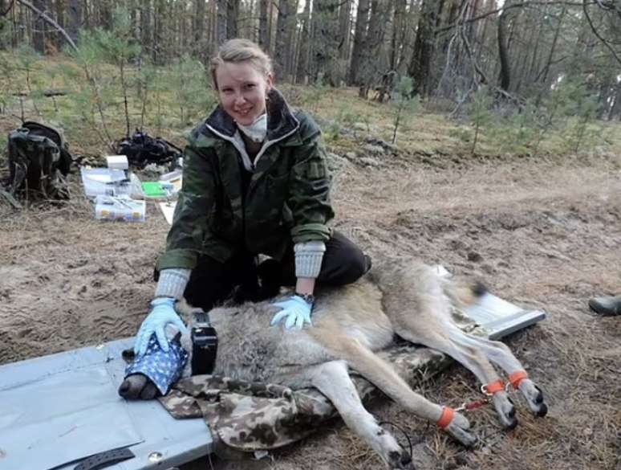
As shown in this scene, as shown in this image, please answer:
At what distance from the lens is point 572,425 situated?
8.38 feet

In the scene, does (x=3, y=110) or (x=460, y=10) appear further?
(x=460, y=10)

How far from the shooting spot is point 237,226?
3.29 meters

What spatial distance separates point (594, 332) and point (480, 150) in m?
6.97

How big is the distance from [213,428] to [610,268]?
4210 millimetres

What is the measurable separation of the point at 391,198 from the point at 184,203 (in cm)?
415

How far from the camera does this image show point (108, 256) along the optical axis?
4512mm

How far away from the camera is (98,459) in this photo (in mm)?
2111

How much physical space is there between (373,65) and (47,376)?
1620 cm

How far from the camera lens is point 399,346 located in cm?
308

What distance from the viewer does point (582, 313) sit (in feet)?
12.3

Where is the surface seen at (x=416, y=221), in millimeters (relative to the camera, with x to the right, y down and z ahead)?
(1185, -152, 5617)

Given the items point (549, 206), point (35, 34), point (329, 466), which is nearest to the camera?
point (329, 466)

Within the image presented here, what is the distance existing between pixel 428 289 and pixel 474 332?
38 centimetres

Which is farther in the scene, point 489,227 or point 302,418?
point 489,227

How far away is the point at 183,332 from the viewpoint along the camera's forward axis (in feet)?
9.30

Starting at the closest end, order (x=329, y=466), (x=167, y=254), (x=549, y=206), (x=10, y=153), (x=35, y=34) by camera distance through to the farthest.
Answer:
(x=329, y=466) → (x=167, y=254) → (x=10, y=153) → (x=549, y=206) → (x=35, y=34)

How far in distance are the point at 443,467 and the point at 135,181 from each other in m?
5.11

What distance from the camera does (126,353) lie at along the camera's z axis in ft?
9.65

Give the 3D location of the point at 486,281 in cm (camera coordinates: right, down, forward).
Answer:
(152, 40, 436)

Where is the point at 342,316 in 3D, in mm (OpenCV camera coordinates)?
(194, 488, 3004)

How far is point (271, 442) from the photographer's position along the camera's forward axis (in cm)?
236
